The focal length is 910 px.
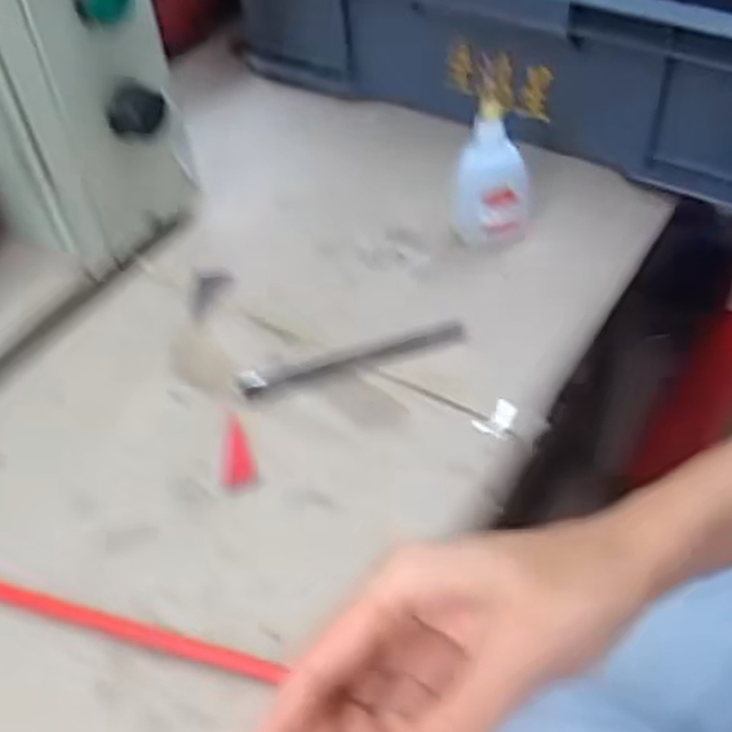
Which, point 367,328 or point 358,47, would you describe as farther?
point 358,47

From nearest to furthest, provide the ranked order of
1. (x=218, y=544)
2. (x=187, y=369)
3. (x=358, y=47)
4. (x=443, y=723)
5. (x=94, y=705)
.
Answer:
1. (x=443, y=723)
2. (x=94, y=705)
3. (x=218, y=544)
4. (x=187, y=369)
5. (x=358, y=47)

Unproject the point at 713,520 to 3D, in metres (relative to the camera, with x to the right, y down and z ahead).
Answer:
(0.117, 0.052, 0.307)

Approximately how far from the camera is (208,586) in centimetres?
40.7

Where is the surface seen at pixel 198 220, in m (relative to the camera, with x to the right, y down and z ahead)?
(-0.108, -0.094, 0.583)

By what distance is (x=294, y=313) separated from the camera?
0.52 metres

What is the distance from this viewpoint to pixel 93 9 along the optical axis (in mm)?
461

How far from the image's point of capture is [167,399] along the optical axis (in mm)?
479

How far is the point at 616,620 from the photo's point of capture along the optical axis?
278 mm

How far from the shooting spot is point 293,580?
41.0cm

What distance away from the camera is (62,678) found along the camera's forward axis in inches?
15.16

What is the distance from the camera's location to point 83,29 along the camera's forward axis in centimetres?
46.0

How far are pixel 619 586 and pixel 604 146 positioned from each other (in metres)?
0.43

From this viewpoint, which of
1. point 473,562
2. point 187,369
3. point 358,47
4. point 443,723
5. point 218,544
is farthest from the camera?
point 358,47

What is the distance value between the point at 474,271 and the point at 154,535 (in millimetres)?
241

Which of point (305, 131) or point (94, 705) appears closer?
point (94, 705)

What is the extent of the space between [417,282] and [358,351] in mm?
66

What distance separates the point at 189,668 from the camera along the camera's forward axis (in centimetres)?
38.1

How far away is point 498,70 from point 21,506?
1.290 feet

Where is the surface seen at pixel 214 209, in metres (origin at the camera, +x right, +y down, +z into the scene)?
(-0.098, -0.102, 0.590)

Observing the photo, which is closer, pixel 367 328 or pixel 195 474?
pixel 195 474

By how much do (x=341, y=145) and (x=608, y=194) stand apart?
0.635 feet

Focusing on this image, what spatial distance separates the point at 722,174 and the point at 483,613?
37.2 cm
